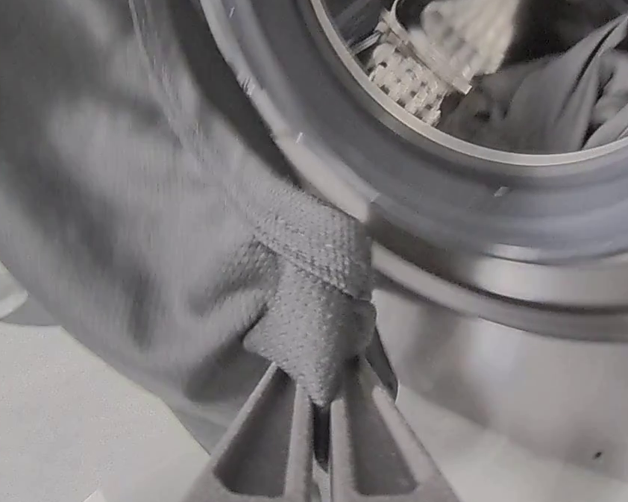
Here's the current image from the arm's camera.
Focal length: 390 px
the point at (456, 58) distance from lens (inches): 18.3
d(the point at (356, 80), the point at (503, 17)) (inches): 9.7
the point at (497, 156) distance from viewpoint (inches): 11.0
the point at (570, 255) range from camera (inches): 7.8
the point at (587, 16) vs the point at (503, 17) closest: point at (587, 16)
